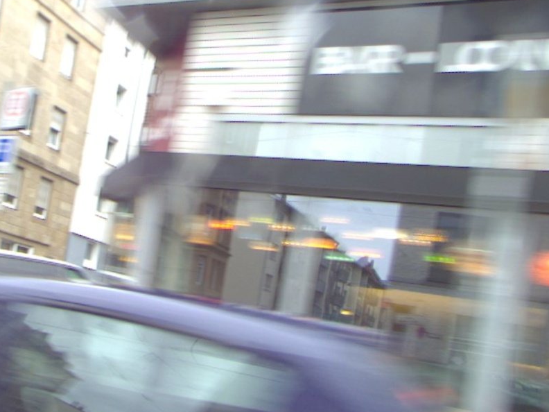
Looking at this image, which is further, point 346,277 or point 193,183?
point 346,277

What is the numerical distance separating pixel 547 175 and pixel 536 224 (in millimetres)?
555

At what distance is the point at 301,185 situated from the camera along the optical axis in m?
6.38

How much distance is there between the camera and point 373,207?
6875 mm

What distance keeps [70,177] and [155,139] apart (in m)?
24.9

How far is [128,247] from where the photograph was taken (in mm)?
25339

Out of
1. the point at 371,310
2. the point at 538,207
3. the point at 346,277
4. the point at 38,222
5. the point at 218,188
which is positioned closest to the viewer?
the point at 538,207

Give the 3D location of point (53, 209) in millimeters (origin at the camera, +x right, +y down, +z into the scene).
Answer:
(-10242, 60, 30814)

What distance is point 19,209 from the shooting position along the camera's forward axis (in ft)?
93.6

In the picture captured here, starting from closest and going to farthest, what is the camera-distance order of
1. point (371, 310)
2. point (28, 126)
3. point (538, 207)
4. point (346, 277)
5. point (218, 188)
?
point (538, 207) < point (218, 188) < point (28, 126) < point (346, 277) < point (371, 310)

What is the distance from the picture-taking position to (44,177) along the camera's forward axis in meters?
30.1

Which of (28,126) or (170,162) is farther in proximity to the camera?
(28,126)

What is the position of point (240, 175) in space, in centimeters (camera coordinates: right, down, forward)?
(-34, -27, 657)

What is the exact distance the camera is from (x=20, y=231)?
94.0 ft

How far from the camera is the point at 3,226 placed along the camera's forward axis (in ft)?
90.4

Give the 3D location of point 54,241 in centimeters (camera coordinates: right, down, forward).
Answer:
(-1029, 146, 3097)

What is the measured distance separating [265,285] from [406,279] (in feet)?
64.3

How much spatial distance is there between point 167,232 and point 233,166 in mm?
1159

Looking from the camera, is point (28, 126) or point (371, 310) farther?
point (371, 310)

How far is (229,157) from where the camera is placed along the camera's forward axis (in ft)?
21.8

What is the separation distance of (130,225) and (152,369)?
76.1ft

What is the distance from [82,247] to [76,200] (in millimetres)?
2329

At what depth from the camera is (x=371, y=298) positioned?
19.6m
